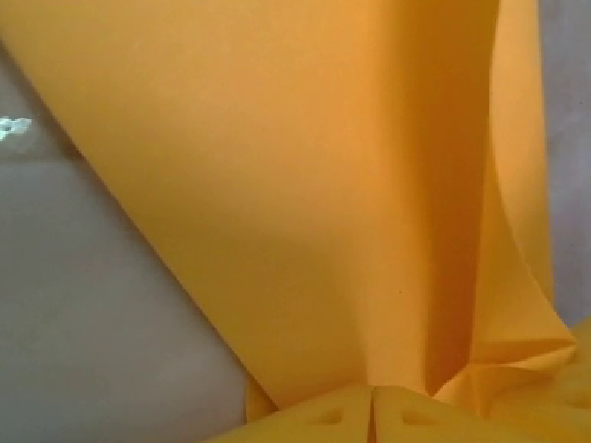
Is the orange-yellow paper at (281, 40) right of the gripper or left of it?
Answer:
Left, that's it.
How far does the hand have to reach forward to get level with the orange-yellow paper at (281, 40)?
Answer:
Around 0.9 centimeters to go.
